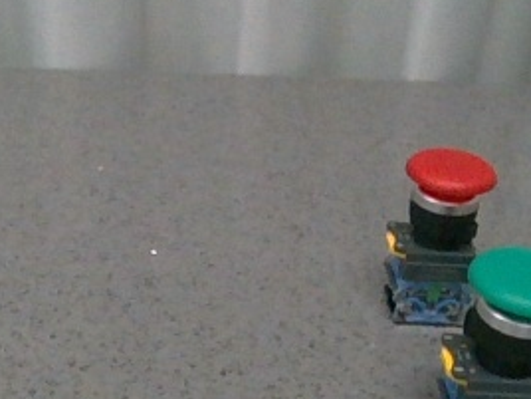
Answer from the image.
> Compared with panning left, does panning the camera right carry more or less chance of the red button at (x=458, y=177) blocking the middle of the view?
more
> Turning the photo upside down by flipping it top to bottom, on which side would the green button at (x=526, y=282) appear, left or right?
right
